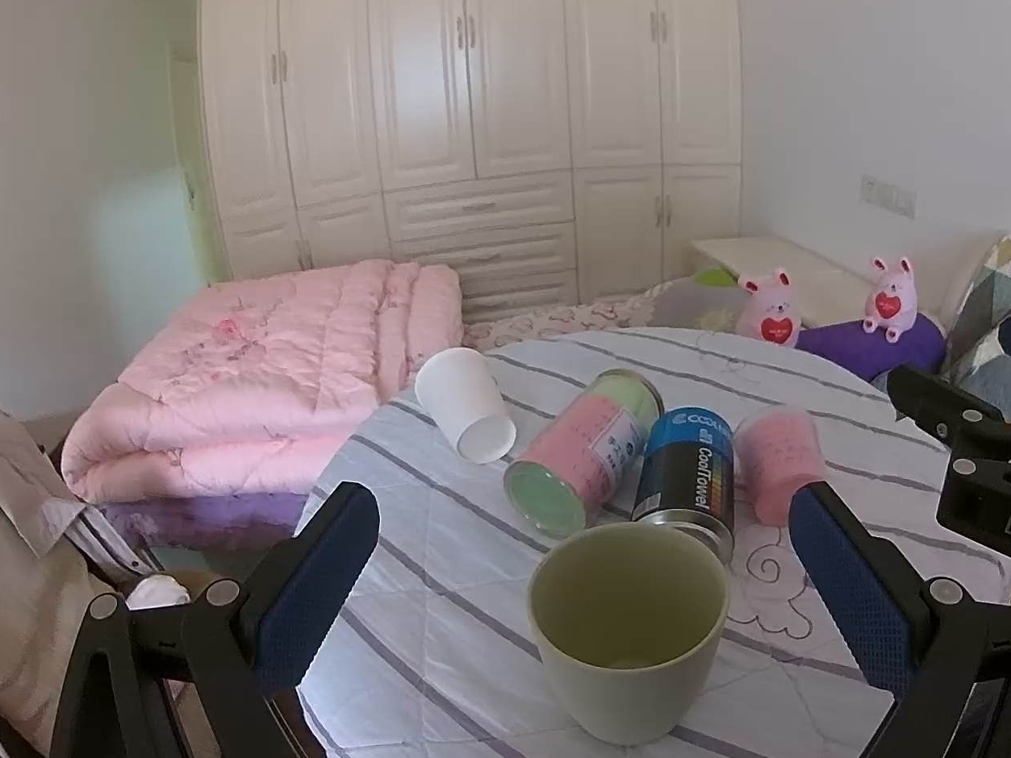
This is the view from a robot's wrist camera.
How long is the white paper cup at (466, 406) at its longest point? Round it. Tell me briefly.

Approximately 4 inches.

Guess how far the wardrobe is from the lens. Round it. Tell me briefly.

About 67 inches.

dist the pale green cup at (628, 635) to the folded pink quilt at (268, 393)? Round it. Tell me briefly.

I get 33 inches.

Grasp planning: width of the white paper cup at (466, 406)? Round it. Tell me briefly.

I'd estimate 2 inches.

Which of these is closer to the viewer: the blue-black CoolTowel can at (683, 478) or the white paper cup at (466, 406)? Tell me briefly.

Pretty sure it's the blue-black CoolTowel can.

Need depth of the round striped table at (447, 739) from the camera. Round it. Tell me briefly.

7 inches, roughly.

